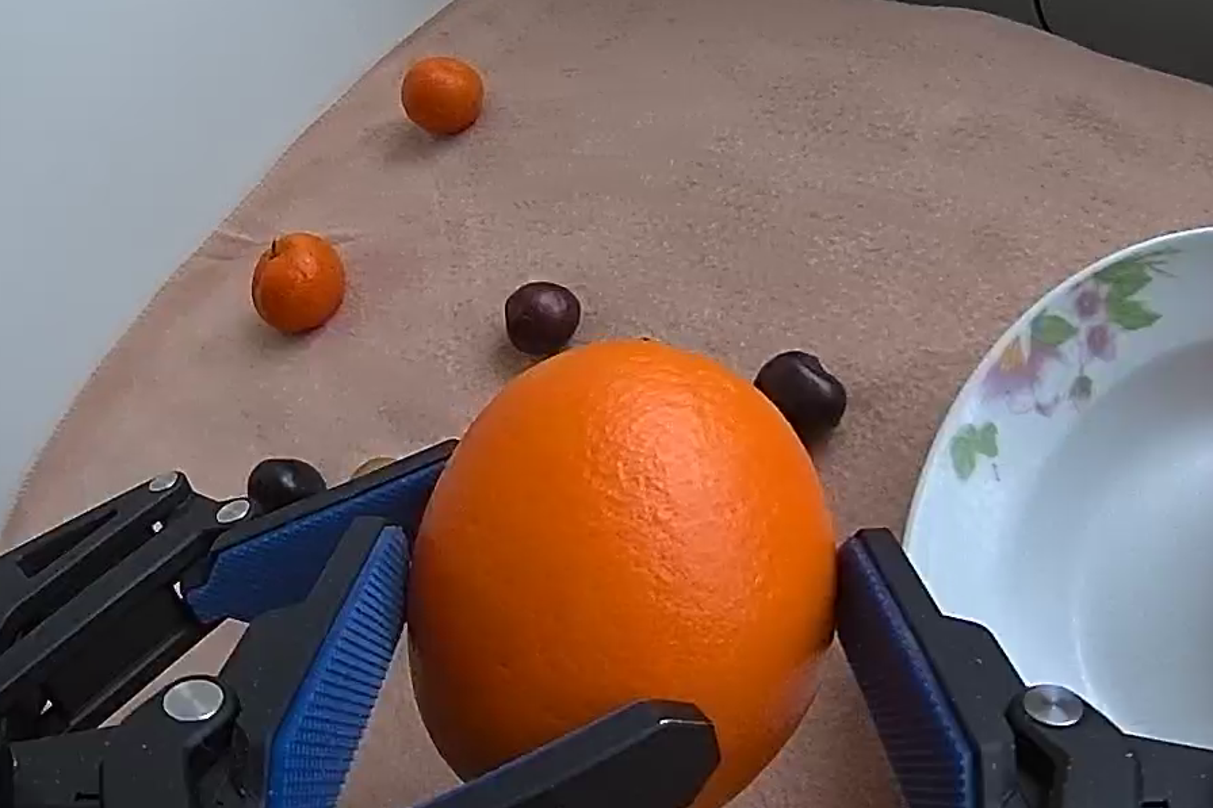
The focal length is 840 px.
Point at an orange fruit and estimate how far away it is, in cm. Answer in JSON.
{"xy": [626, 529], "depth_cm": 9.9}
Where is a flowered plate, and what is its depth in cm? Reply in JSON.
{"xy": [1099, 505], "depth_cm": 17.1}
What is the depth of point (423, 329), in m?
0.301
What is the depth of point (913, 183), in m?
0.255
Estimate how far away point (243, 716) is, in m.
0.072
